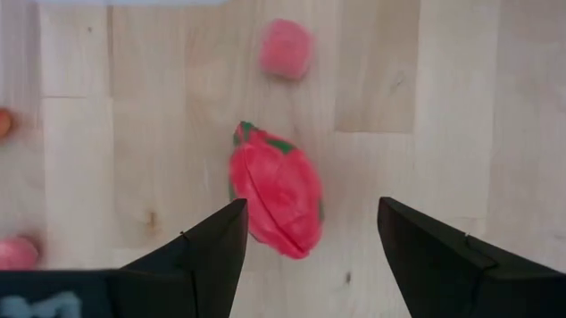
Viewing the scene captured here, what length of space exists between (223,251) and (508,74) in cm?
19.2

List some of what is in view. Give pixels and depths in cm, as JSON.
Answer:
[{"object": "strawberry", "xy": [276, 202], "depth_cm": 13.9}]

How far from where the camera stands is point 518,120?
0.170 meters

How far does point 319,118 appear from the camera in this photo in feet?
0.581

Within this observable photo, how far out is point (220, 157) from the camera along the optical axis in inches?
7.14

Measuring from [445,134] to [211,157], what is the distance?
145 mm

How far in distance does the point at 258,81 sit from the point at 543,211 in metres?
0.191

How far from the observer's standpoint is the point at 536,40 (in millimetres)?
168

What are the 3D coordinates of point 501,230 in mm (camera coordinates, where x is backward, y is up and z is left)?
(-174, -44, -134)

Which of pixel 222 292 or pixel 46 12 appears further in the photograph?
pixel 46 12

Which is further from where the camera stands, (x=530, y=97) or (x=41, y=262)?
(x=41, y=262)

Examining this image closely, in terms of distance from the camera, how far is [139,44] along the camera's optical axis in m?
0.180

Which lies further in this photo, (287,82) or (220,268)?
(287,82)

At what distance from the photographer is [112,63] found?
18.1 cm

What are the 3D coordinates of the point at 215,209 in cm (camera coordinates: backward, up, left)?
(-18.4, -3.2, 4.3)

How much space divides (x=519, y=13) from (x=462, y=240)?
172mm

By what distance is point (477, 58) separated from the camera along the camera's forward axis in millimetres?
170

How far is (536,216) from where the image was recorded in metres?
0.173
